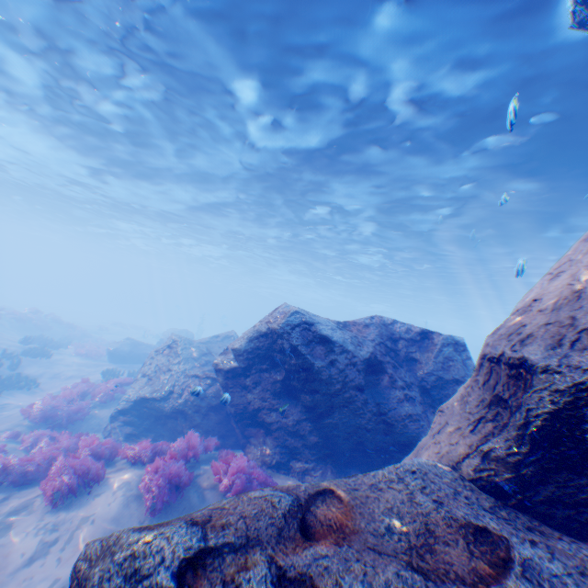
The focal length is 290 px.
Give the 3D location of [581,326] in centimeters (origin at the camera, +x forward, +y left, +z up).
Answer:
(297, -290, -33)

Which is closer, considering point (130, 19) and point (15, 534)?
point (15, 534)

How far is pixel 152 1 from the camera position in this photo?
8.11 m

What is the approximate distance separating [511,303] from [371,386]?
34928 millimetres

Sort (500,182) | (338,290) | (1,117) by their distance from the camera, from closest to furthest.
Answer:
1. (500,182)
2. (1,117)
3. (338,290)

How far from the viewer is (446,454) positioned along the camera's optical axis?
3.73 meters

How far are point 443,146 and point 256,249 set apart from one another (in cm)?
2432

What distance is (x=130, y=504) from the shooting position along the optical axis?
18.8ft

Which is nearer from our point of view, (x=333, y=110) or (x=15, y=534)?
(x=15, y=534)

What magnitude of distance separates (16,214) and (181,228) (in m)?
32.1

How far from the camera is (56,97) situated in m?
13.4

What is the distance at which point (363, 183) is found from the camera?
1496cm

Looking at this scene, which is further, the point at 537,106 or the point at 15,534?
the point at 537,106

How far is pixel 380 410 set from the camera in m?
6.50

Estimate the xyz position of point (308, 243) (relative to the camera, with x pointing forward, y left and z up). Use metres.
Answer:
(26.89, -1.30, 4.66)

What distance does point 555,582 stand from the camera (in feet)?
7.25

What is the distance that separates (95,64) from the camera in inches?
428

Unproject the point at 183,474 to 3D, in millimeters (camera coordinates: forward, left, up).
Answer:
(6250, 2354, -3838)

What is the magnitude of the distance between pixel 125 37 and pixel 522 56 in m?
11.6

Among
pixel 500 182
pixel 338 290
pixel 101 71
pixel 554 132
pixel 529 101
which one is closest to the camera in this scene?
pixel 529 101

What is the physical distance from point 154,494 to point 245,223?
21795 millimetres

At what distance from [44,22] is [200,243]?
27.1 metres

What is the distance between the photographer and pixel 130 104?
12703 mm
